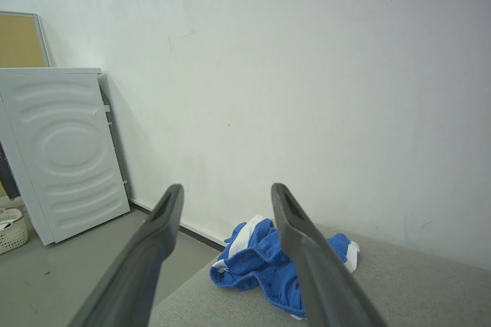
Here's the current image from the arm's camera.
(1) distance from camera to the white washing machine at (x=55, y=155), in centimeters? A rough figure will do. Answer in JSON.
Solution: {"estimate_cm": 97}
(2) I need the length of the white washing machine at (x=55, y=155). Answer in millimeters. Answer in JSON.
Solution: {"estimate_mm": 777}
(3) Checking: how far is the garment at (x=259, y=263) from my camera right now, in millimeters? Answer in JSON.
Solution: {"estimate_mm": 343}
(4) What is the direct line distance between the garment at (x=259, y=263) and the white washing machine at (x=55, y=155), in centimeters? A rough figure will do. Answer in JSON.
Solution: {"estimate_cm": 107}
